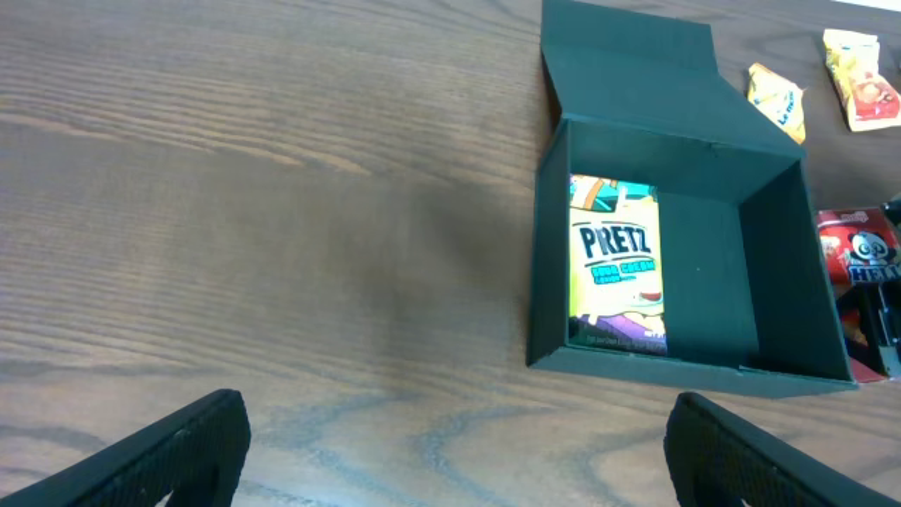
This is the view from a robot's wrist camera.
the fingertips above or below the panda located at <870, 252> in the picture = below
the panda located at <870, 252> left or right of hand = right
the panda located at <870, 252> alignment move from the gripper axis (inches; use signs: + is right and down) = (14, 4)
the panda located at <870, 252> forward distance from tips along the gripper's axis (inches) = 11
